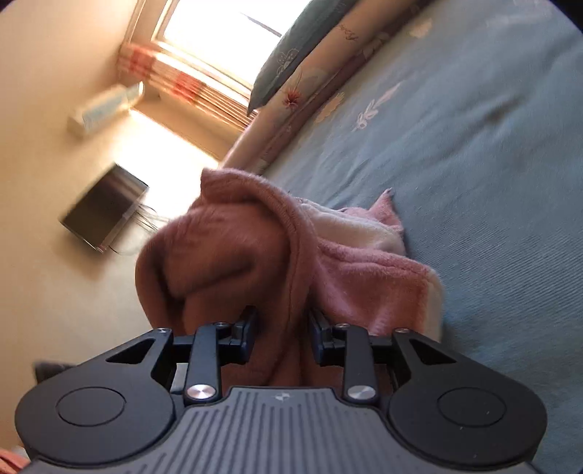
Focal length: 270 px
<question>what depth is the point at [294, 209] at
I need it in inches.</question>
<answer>4.8</answer>
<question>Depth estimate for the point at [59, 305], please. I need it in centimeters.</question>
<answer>133.7</answer>
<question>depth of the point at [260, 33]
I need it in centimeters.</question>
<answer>193.2</answer>
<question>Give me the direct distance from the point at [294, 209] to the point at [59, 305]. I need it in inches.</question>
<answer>77.4</answer>
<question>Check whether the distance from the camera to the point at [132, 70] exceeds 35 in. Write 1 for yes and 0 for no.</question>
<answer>1</answer>
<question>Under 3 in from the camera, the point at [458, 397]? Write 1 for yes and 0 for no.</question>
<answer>1</answer>
